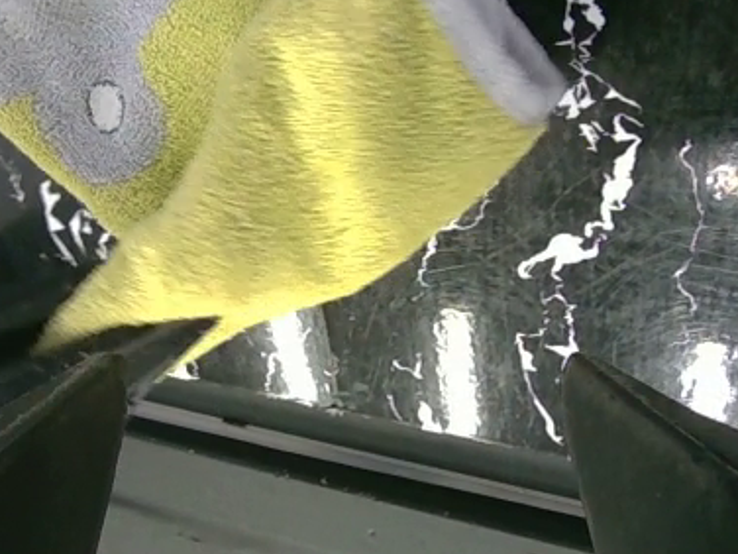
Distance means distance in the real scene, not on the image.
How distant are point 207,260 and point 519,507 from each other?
16.2 centimetres

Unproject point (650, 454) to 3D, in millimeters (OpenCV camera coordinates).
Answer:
(39, 25, 108)

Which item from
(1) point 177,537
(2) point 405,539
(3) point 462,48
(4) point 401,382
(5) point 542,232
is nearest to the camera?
(3) point 462,48

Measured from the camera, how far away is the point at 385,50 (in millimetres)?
145

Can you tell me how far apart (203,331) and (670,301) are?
0.386 ft

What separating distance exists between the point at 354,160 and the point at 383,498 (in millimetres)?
177

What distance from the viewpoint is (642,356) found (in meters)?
0.210

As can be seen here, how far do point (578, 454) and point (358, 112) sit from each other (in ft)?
0.252

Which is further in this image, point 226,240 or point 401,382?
point 401,382

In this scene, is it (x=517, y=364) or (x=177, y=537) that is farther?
(x=177, y=537)

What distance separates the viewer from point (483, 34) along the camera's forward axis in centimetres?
14.3

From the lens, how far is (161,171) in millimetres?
225

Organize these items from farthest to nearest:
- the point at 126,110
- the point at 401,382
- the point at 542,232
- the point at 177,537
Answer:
the point at 177,537 → the point at 401,382 → the point at 126,110 → the point at 542,232

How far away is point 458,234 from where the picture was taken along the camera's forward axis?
8.29 inches

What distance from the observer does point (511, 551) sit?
0.920ft

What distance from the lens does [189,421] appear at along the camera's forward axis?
1.067 feet

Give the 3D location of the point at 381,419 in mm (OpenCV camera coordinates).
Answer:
(4, 49, 268)

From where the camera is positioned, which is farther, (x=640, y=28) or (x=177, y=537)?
(x=177, y=537)

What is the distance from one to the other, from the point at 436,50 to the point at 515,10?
1.39 inches

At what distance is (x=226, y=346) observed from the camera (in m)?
0.276

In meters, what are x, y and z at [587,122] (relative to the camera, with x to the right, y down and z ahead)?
(0.051, -0.036, 0.178)

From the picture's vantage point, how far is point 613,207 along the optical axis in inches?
7.42
